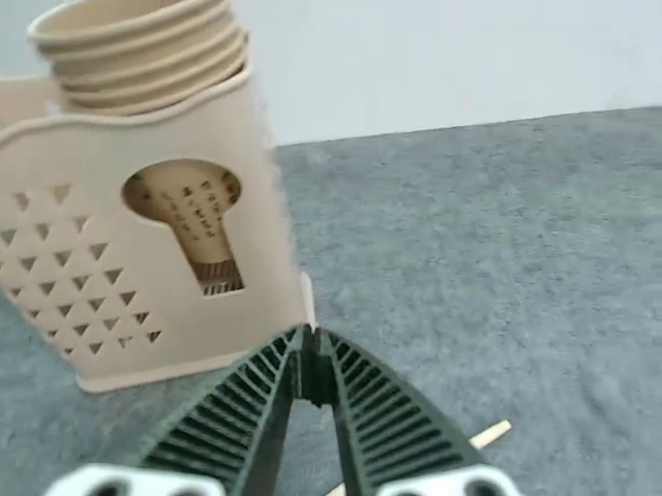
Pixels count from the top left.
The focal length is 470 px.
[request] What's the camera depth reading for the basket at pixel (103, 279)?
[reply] About 21.8 centimetres.
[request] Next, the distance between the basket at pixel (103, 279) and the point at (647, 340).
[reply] About 27.5 centimetres.
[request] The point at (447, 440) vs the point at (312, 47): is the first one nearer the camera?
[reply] Yes.
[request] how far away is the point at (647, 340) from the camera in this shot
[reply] About 24.7 centimetres.
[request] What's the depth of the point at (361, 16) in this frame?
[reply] About 39.4 centimetres.
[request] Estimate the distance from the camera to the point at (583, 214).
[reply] About 33.2 centimetres.
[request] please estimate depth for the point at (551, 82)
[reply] About 42.5 centimetres.
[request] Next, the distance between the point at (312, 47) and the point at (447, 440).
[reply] About 39.2 centimetres.
